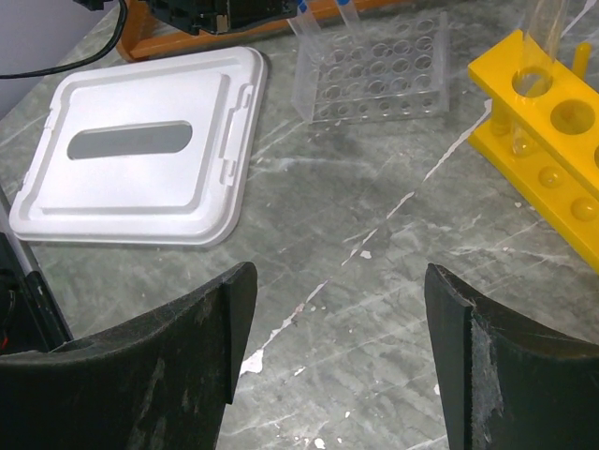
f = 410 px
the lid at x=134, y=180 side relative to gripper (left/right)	left
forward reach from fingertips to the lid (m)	0.215
